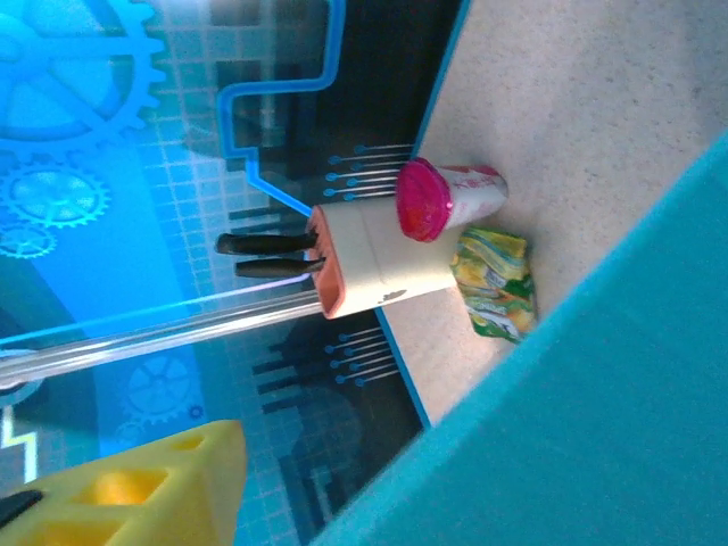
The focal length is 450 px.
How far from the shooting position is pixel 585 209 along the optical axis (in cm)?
42.5

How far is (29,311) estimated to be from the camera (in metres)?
0.750

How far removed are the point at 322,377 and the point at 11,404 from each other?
0.579 metres

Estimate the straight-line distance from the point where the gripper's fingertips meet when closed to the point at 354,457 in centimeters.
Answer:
85.0

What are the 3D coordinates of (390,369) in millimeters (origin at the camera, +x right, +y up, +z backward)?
(56, -204, -996)

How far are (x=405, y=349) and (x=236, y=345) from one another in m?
0.363

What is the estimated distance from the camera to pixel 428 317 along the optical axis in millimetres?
789

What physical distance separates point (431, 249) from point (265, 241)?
0.209 m

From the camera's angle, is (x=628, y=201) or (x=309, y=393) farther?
(x=309, y=393)

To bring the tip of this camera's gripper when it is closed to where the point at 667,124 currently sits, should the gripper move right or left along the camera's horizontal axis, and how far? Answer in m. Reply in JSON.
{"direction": "right", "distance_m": 0.229}

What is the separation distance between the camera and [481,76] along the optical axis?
0.524 m

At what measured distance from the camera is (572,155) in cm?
42.6

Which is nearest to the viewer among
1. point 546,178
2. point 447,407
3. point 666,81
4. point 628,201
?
point 666,81

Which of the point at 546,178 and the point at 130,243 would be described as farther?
the point at 130,243

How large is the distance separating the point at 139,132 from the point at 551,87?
479 mm

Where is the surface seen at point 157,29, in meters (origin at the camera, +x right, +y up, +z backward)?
(-0.218, 0.260, -0.460)

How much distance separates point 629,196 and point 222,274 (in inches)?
27.42

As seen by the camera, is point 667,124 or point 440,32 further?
point 440,32

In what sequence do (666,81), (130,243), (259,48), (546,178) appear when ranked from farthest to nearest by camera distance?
(130,243) > (259,48) > (546,178) > (666,81)

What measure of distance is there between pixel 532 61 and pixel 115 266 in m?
0.682

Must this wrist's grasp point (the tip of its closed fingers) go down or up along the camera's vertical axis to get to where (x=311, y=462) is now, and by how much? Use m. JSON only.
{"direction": "down", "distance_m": 0.323}

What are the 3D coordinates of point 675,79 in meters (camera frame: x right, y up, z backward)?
(0.228, 0.146, -0.325)

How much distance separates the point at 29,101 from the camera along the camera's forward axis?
47.7cm

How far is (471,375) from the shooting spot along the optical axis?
0.688m

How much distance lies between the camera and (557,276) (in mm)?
476

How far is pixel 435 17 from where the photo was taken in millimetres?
558

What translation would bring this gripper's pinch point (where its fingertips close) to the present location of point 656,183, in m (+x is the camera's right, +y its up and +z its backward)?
(0.232, 0.110, -0.260)
